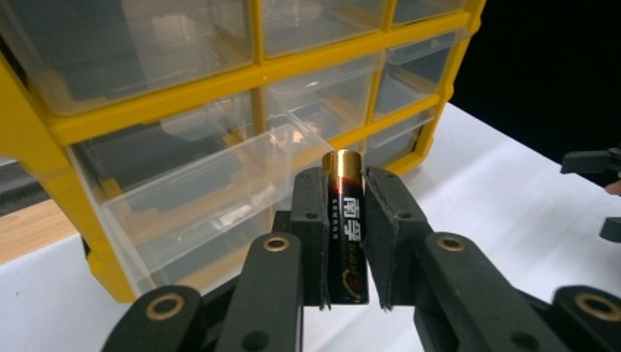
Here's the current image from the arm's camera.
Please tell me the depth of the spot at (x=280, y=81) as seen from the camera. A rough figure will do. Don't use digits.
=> twenty-two centimetres
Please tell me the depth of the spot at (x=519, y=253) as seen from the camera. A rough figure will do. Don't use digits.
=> thirty-seven centimetres
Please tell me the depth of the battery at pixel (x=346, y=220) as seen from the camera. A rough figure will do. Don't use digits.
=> nine centimetres
